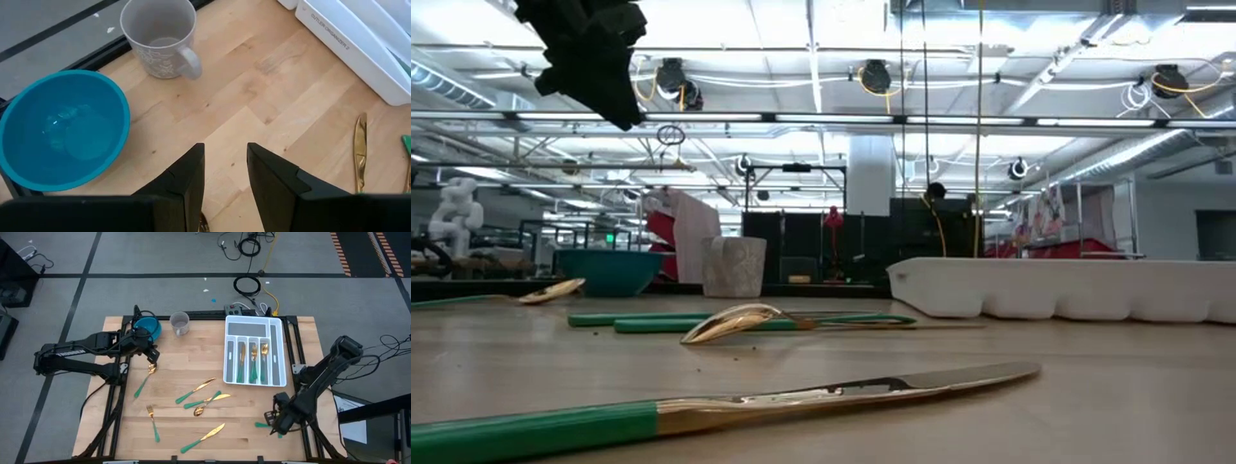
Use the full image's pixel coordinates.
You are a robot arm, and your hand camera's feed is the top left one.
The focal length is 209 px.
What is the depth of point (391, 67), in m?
0.357
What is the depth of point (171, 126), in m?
0.325
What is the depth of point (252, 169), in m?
0.099
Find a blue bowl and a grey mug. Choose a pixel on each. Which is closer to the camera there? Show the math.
Blue bowl: pixel (61, 131), depth ≈ 29.8 cm
Grey mug: pixel (160, 35), depth ≈ 36.2 cm
Compare the depths: 29.8 < 36.2
Closer to the camera: blue bowl
